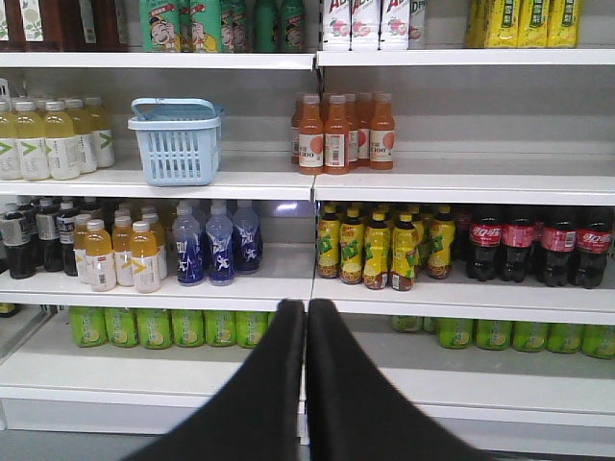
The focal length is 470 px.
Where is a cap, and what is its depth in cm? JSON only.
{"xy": [94, 225], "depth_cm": 120.3}
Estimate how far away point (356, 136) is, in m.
1.25
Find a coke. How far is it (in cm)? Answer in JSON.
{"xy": [485, 228], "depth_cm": 123.8}
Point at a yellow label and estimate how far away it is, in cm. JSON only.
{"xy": [530, 34], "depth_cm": 104.4}
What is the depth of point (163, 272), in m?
1.28
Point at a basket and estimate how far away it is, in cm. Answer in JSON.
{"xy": [178, 133], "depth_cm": 105.4}
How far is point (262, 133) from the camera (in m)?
1.42
